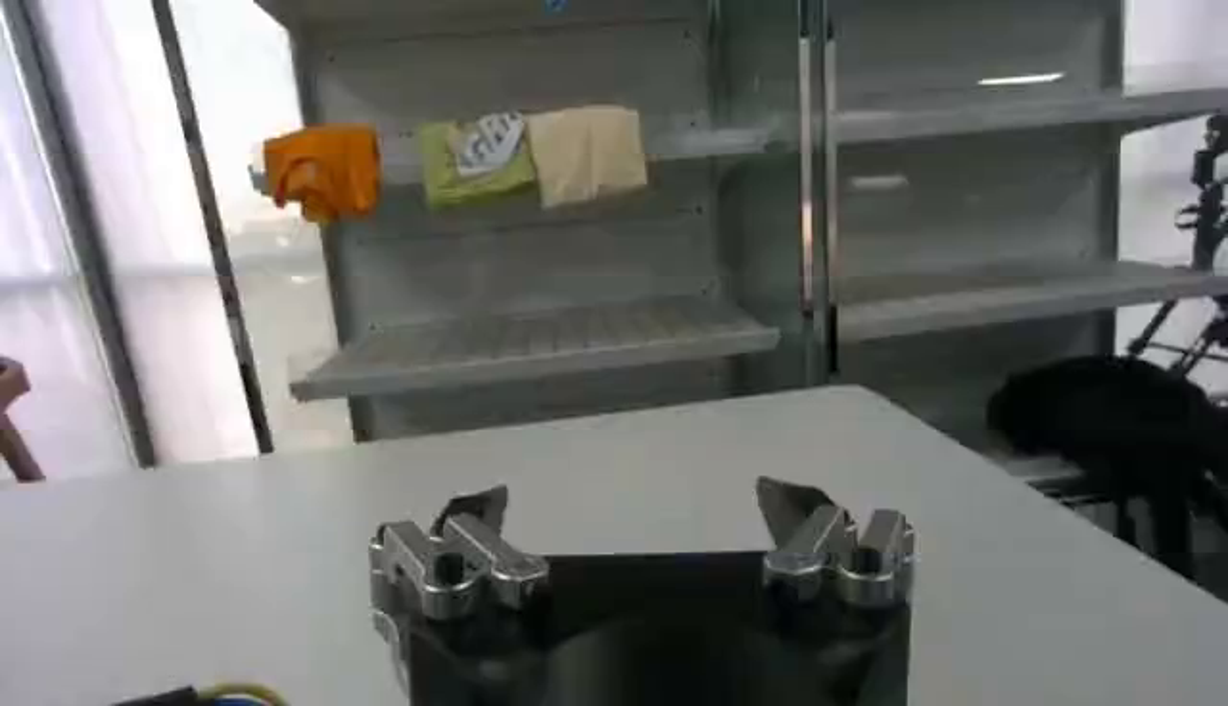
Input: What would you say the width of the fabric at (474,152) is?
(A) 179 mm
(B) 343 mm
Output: (A) 179 mm
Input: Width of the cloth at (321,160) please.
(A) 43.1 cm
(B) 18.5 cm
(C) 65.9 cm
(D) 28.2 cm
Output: (B) 18.5 cm
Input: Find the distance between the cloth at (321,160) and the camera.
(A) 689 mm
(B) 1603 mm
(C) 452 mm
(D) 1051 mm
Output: (D) 1051 mm
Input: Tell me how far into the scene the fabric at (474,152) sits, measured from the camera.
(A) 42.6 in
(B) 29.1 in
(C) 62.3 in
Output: (A) 42.6 in
